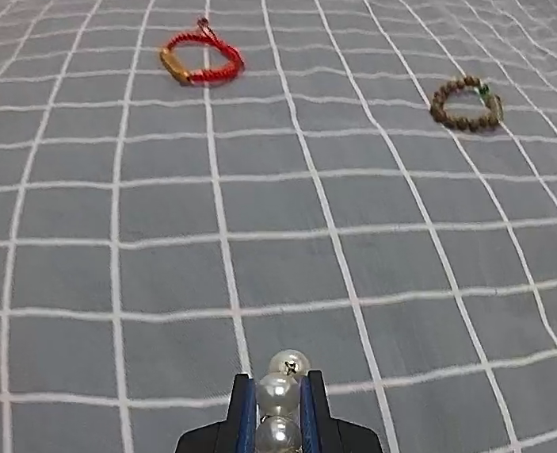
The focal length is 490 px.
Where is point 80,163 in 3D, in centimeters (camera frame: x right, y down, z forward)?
(-10.4, -3.5, 24.1)

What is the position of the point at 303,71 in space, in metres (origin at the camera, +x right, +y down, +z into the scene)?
(0.017, -0.107, 0.325)

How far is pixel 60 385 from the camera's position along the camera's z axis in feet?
0.54

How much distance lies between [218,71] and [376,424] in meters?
0.23

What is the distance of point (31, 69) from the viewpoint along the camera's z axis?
30.4cm

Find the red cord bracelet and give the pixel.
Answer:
(201, 55)

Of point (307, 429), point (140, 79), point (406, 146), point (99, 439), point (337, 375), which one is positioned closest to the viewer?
point (307, 429)

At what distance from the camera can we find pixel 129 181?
9.29 inches

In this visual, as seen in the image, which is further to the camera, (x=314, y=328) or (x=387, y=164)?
(x=387, y=164)

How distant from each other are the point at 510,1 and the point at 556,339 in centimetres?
51.6

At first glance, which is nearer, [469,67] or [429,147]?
[429,147]

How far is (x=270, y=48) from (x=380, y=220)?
0.18 meters

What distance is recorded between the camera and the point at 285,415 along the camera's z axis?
117mm

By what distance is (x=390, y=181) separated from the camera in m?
0.25

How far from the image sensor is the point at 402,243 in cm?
22.6

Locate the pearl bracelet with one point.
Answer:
(283, 430)

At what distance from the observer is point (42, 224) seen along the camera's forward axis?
0.693 feet

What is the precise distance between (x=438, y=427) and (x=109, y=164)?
0.20m

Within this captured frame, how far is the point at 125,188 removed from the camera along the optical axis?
0.764 ft
